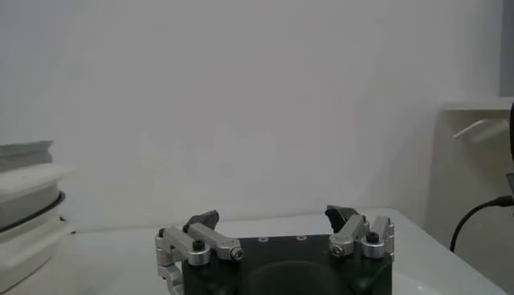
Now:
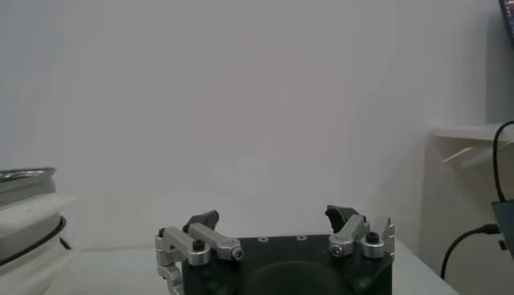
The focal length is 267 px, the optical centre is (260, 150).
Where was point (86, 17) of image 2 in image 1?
out of view
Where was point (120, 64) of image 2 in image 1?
[117, 37]
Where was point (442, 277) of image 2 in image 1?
[452, 250]
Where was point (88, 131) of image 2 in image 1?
[87, 107]
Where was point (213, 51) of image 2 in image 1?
[214, 22]
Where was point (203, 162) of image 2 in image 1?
[206, 139]
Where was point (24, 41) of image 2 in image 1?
[15, 12]
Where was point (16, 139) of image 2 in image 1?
[13, 117]
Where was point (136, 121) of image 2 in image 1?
[135, 97]
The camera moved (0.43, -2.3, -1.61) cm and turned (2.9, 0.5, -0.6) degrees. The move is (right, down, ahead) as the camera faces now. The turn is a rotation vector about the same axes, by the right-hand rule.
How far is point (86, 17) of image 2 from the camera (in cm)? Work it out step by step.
In image 1: out of view, so can't triangulate
Estimated depth ≈ 54.6 cm
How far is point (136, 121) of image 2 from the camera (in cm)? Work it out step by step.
In image 1: (135, 97)
Lens distortion: small
Corrected for the turn = (135, 97) rotated by (-2.9, -0.5, 0.6) degrees = (134, 109)
Disparity in y = 109 − 121 = -12 px
Pixels from centre = 109 − 150 = -41 px
Depth = (focal length × move down − pixels from centre × move ahead) / disparity = (267 × (-2.3) − (-41) × (-1.61)) / (-12) = (-614.1 − 66.01) / (-12) = -680.11 / (-12) = 56.7 cm
